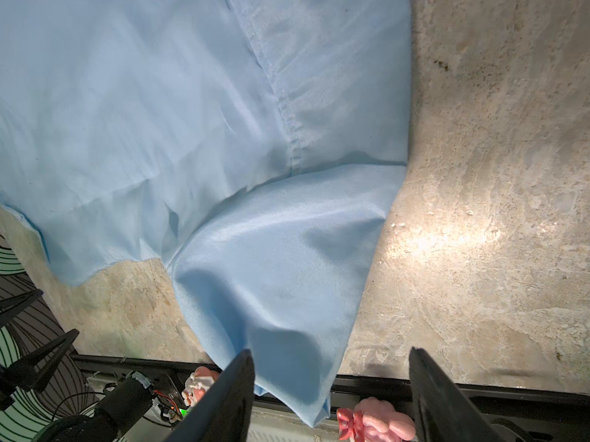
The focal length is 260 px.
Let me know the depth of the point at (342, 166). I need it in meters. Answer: About 0.170 meters
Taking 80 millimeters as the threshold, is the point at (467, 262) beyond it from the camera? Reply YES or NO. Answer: YES
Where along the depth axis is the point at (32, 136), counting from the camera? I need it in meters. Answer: About 0.383 meters
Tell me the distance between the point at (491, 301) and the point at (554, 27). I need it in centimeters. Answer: About 14.7 centimeters
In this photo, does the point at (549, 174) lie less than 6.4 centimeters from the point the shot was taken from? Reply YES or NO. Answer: NO
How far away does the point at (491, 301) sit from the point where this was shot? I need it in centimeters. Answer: About 15.7 centimeters
